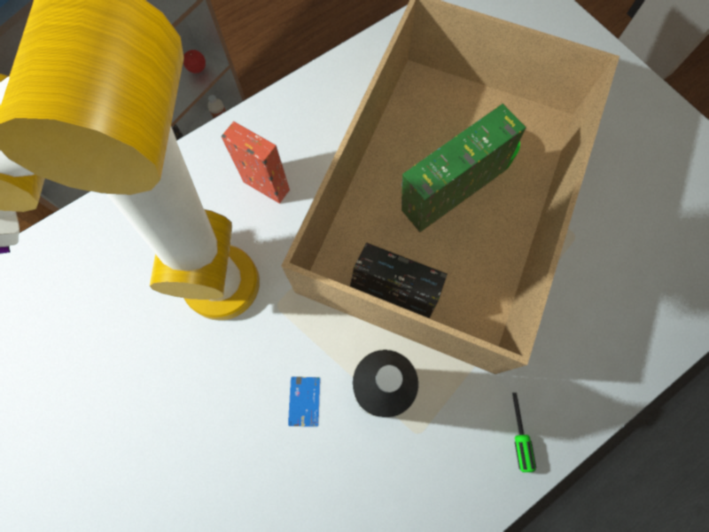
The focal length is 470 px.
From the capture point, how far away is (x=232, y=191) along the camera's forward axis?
0.963 metres

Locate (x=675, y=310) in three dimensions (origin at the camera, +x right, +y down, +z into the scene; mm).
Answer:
(606, 84, 881)

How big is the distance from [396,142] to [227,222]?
1.415ft

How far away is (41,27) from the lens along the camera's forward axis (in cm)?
31.8

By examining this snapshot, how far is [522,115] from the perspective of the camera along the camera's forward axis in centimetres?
101.0

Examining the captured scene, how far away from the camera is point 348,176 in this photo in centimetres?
91.7

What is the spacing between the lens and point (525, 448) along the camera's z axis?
785 millimetres

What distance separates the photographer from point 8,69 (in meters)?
1.283

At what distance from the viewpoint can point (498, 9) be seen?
1.103 metres

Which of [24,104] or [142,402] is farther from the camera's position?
[142,402]

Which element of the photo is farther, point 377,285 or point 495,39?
point 495,39

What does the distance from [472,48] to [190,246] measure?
71.2 centimetres

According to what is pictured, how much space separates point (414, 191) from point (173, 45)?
1.523 ft

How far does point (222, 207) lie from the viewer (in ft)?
3.123

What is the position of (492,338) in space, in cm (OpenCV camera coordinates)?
(25.5, 13.4, 86.5)

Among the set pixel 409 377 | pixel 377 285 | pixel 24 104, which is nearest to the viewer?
pixel 24 104

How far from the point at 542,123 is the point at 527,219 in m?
0.230

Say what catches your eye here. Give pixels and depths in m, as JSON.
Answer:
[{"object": "box", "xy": [256, 161], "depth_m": 0.814}, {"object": "card", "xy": [304, 402], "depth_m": 0.835}, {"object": "bottle", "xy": [385, 384], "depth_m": 0.542}, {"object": "screwdriver", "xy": [523, 443], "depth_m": 0.788}]
